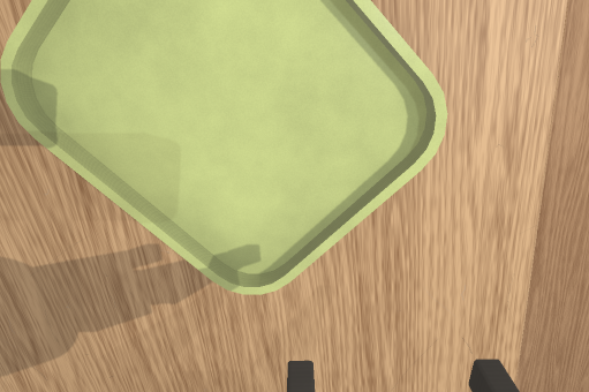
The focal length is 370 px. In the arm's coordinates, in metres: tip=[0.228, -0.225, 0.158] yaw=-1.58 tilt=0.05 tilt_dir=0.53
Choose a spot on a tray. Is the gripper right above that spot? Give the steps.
Tray: pixel (228, 120)
Spot straight below the gripper: (351, 228)
Error right in the picture ≈ -0.071 m
Error up in the picture ≈ 0.060 m
Picture right, in the arm's axes = (cos(yaw), sin(yaw)) = (cos(-1.58), sin(-1.58)) = (-0.009, -1.000)
Picture up, in the arm's axes = (-sin(yaw), cos(yaw)) = (1.000, -0.009)
Move = error right × picture right + error up × picture up = -0.071 × (-0.009, -1.000) + 0.060 × (1.000, -0.009) = (0.061, 0.070) m
New position = tip + move = (0.228, -0.225) + (0.061, 0.070) = (0.289, -0.155) m
Length of the move = √(0.061² + 0.070²) = 0.093 m
Lined up (within 0.02 m)? 0.093 ≥ 0.02, so no
